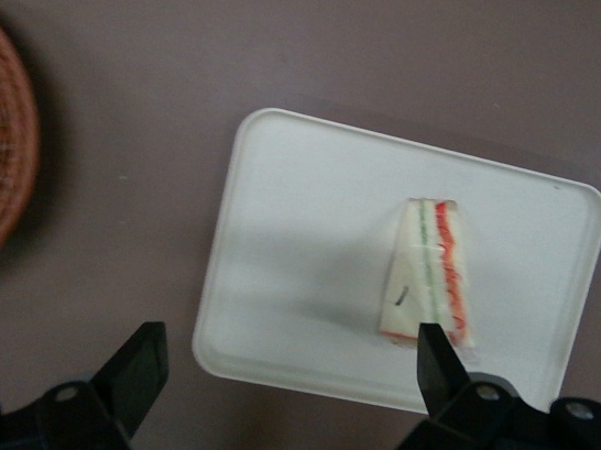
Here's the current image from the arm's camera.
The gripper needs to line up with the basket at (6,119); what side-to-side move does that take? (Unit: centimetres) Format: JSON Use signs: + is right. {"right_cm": -27.0}
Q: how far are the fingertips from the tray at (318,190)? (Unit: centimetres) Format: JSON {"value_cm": 25.9}
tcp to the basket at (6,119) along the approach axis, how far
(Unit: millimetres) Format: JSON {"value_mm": 228}
